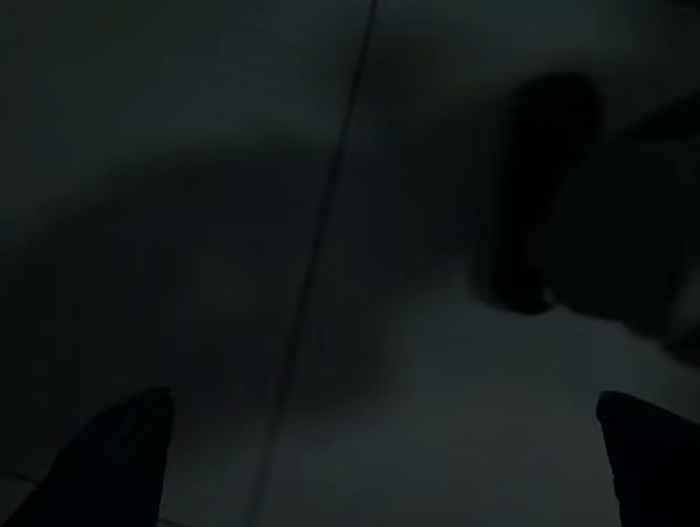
1. Depth of the surface at (571,34) from the viewer?
Options: 0.546 metres | 0.266 metres
0.546 metres
2. From this vantage point, how far off is the surface at (265,8)?
Options: 0.567 metres | 0.384 metres
0.567 metres
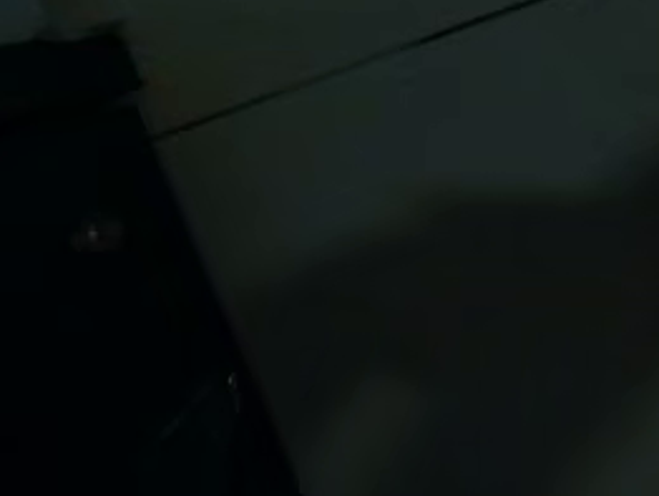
3. Depth of the surface at (464,1) from the viewer?
Options: 0.859 metres | 0.563 metres
0.563 metres
4. From this vantage point, how far off is the surface at (262,64)?
Options: 0.169 metres | 0.601 metres | 0.318 metres
0.601 metres
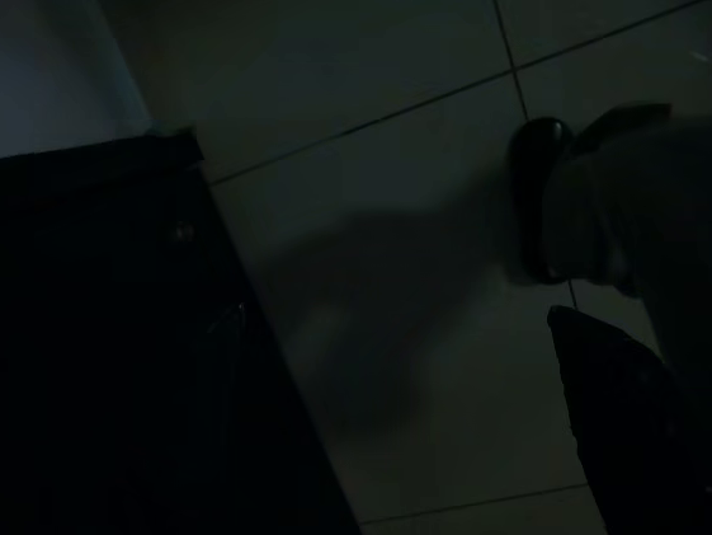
5. Depth of the surface at (372,465) from the viewer?
Options: 1.207 metres | 0.713 metres
0.713 metres
6. From this vantage point, how far off is the surface at (113,26)?
Options: 0.543 metres | 2.266 metres | 1.109 metres
0.543 metres
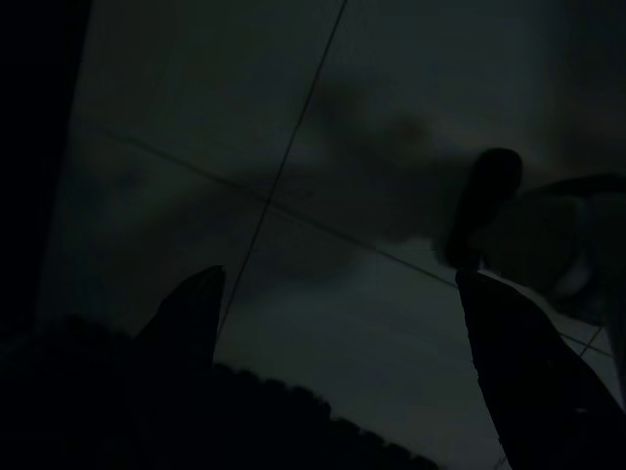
7. Depth of the surface at (323,104) from the viewer?
Options: 0.568 metres | 0.277 metres | 0.397 metres | 0.812 metres
0.568 metres
8. From this vantage point, how far off is the surface at (337,330)?
Options: 1.252 metres | 0.649 metres | 0.175 metres | 0.337 metres
0.649 metres
